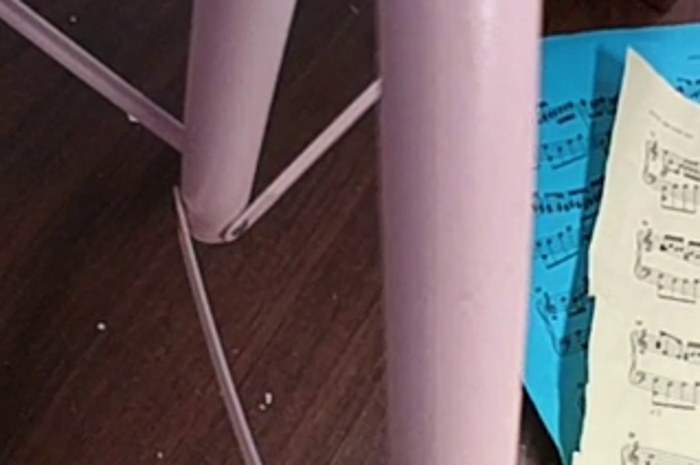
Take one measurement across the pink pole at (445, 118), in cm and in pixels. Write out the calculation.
Physical size ≈ 1.1 cm
Endpoints: (383, 118), (535, 120)
Size in pixels = √((535 - 383)² + (120 - 118)²) = 152 px
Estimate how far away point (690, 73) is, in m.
0.366
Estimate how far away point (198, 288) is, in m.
0.230
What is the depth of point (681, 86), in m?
0.359
